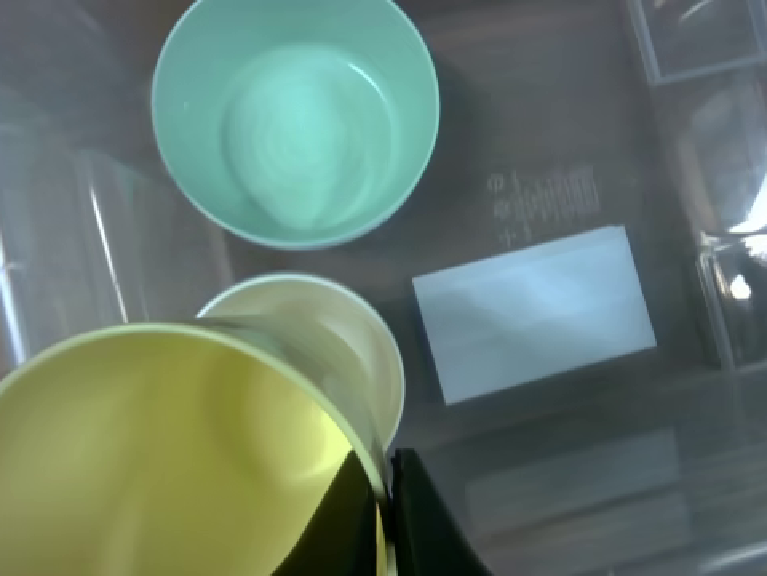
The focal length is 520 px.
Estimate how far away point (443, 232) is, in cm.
28.5
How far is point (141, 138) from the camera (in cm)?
28.0
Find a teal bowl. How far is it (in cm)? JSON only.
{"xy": [294, 98], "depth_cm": 26.1}
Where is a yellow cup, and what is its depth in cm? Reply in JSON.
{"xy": [149, 453], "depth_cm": 13.1}
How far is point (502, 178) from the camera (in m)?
0.29
